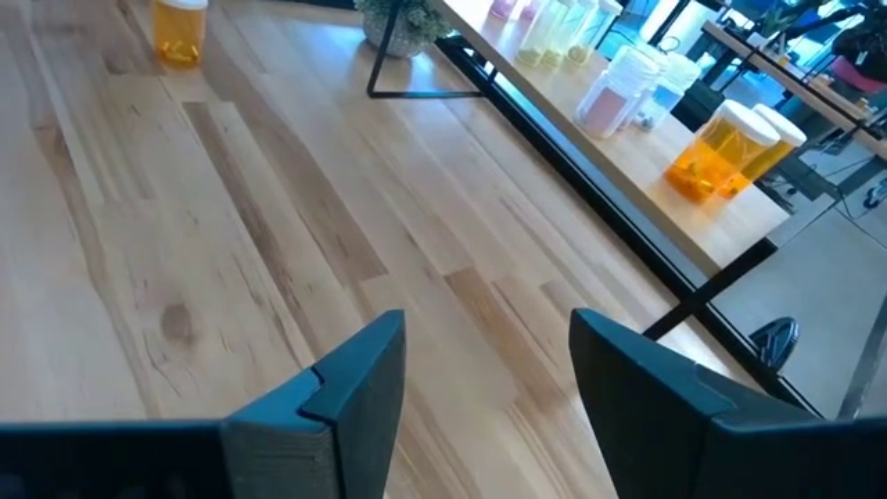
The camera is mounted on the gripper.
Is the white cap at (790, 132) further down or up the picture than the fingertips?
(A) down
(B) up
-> (B) up
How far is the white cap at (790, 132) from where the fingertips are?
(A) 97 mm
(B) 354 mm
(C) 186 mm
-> (B) 354 mm
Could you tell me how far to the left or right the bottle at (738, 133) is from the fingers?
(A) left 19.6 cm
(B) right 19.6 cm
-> (B) right 19.6 cm
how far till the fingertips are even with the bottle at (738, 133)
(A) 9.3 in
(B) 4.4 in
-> (A) 9.3 in
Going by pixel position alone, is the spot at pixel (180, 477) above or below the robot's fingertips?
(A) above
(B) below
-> (B) below
